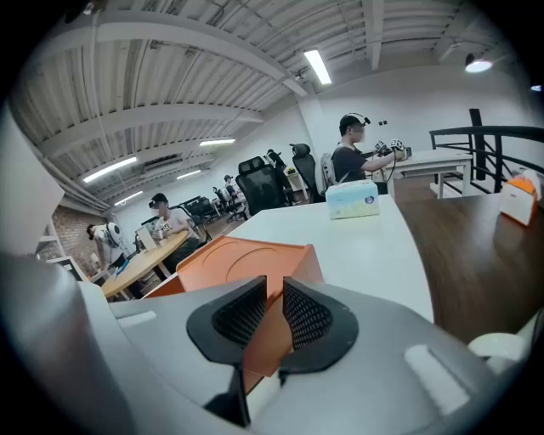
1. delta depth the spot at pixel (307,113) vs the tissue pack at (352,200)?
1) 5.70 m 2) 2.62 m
2
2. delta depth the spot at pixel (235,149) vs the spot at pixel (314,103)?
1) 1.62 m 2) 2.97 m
1
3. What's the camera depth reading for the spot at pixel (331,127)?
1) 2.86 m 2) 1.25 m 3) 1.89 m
1
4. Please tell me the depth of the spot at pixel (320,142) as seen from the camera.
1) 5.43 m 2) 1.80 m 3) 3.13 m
3
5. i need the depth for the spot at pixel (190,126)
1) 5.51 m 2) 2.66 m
2
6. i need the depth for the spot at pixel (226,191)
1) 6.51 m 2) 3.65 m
2
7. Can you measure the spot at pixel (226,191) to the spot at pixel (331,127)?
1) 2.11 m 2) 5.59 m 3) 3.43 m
3
